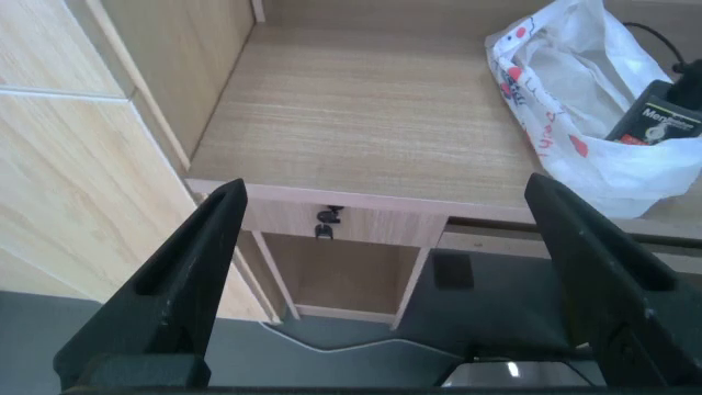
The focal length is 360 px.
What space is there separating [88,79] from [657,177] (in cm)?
52.9

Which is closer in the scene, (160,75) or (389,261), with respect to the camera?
(160,75)

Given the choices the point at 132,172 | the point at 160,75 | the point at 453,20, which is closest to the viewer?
the point at 160,75

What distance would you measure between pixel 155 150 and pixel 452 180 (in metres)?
0.33

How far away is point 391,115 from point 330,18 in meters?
0.25

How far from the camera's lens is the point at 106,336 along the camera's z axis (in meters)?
0.07

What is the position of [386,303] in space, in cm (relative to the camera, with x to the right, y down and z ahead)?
(9.4, 24.9, 93.2)

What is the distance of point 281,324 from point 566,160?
86.1 cm

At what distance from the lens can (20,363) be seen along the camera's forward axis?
3.216 feet

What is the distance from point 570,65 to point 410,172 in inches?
12.57

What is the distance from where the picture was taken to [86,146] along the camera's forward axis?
1.267 ft

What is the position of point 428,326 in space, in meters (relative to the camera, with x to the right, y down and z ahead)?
(0.219, 0.337, 1.017)

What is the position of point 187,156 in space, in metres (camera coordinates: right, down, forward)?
(-0.188, -0.058, 0.415)

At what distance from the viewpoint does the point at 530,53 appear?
535 mm

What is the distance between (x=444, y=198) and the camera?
40.2cm

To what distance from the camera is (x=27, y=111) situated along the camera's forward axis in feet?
1.14

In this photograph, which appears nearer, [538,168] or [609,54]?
[538,168]

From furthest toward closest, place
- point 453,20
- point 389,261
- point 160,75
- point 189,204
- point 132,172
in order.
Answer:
point 389,261 > point 453,20 > point 189,204 > point 132,172 > point 160,75

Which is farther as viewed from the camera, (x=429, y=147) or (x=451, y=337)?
(x=451, y=337)

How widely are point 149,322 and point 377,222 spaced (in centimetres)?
41.4

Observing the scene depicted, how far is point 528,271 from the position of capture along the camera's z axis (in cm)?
111.3

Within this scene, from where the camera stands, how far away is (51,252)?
2.195ft

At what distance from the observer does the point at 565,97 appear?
49.3 cm
